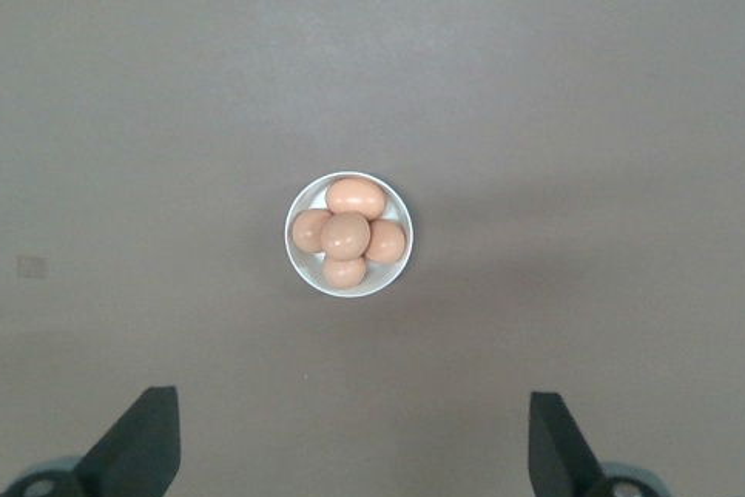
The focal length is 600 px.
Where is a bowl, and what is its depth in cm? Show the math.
Position in the image: (295, 255)
Edge pixels: (284, 234), (414, 234)
Apparent size = 414 - 284 = 130 px
Actual size ~ 12.2 cm
Depth = focal length * actual size / apparent size = 600 * 12.2 / 130 = 56.3 cm
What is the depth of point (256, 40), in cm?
57.8
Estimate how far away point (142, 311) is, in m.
0.614
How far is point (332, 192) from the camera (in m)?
0.564
